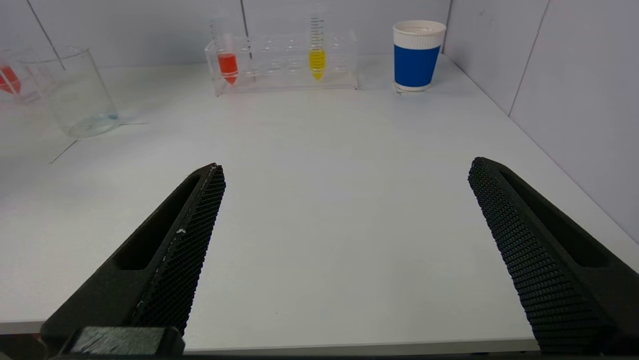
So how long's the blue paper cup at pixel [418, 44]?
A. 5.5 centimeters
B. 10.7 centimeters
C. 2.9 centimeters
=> B
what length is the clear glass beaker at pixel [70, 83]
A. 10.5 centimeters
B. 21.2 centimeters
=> A
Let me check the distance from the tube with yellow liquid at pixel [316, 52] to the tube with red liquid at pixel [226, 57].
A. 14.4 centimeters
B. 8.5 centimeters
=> A
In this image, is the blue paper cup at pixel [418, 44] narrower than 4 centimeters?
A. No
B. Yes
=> A
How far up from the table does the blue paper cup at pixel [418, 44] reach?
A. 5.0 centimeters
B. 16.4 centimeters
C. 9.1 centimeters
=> C
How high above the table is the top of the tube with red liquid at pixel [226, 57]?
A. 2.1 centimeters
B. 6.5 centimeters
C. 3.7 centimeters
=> B
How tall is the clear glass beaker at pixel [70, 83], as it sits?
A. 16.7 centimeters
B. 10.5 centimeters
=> B
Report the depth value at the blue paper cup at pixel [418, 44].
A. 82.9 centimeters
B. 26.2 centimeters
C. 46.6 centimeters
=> C
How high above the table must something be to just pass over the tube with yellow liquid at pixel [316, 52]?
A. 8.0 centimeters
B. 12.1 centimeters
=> A
